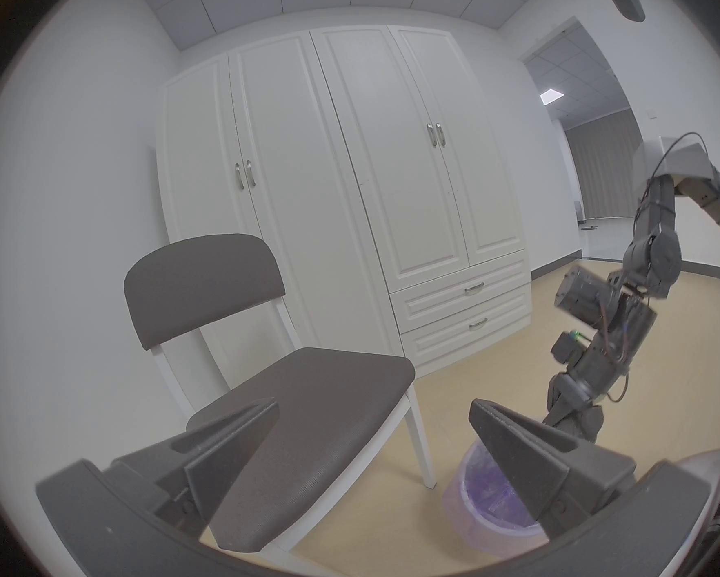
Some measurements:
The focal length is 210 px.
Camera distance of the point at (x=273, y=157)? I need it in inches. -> Approx. 27.6 in
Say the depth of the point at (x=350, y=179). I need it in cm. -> Approx. 75.5 cm
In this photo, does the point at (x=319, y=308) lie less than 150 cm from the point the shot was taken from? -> Yes
